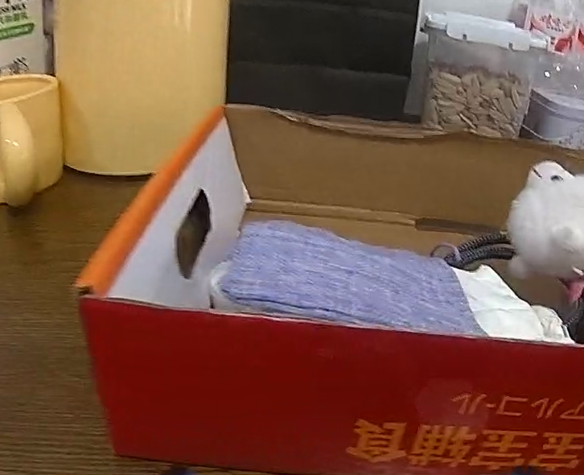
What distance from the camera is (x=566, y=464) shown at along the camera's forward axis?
19.1 cm

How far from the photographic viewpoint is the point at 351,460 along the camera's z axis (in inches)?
7.77

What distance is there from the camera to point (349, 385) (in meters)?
0.179

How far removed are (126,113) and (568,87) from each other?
0.476 metres

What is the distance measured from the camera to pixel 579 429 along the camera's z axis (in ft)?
0.596

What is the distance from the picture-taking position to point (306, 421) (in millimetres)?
189

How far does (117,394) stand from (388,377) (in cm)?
9.0

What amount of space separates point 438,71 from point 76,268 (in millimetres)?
386

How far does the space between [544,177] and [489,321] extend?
95mm

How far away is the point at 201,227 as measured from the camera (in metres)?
0.304

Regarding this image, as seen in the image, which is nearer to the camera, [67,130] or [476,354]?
[476,354]

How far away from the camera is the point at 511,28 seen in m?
0.582

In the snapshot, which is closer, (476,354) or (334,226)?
(476,354)

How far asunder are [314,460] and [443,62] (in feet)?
1.474

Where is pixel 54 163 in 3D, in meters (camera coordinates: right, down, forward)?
(-0.183, -0.061, 0.437)

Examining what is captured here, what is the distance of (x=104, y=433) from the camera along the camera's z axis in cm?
22.1

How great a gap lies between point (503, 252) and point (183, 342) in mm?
207

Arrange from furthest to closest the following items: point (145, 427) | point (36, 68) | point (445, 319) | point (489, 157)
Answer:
point (36, 68), point (489, 157), point (445, 319), point (145, 427)

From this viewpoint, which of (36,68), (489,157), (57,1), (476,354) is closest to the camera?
(476,354)

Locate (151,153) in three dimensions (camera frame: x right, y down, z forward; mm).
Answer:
(-107, -66, 450)

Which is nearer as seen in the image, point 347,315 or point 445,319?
point 347,315

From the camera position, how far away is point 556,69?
0.613m

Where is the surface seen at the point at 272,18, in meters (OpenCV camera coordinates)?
(-0.022, -0.210, 0.548)
